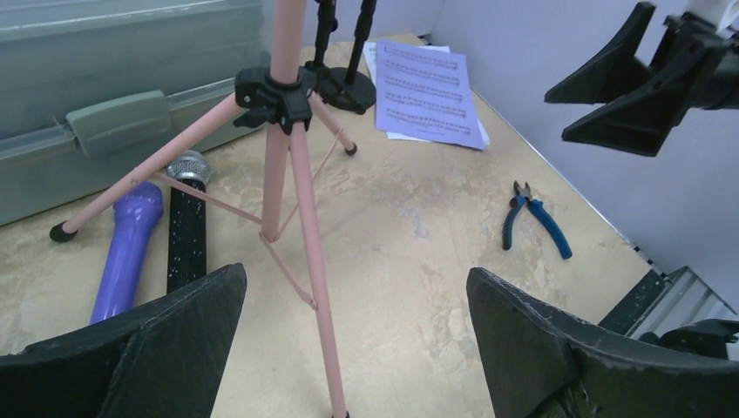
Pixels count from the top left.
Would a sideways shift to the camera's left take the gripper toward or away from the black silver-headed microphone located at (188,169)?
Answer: toward
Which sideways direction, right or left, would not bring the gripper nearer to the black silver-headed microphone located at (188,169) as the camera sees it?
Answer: right
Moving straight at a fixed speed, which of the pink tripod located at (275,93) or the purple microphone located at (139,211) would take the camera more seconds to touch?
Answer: the purple microphone
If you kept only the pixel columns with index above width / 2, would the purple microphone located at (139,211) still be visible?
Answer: no
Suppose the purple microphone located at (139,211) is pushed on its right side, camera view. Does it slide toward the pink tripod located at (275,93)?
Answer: no
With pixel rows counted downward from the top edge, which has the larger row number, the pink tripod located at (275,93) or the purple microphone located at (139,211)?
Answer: the purple microphone
